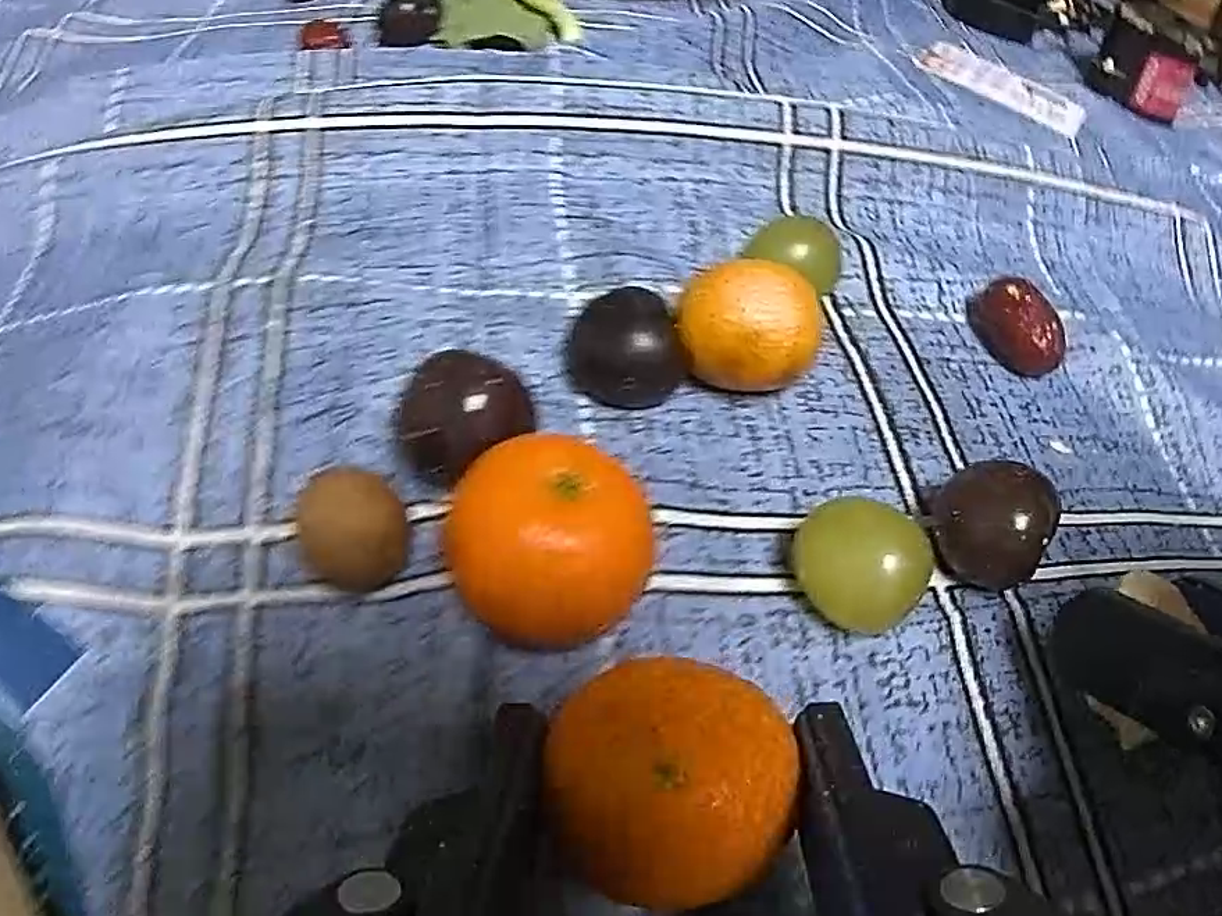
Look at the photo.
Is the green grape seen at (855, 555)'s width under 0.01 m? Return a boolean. False
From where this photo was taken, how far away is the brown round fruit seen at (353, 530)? 13.5 cm
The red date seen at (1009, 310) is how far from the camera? 21.2 cm
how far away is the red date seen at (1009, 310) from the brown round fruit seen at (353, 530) 17.2 cm
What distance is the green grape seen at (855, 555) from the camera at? 14.8 cm
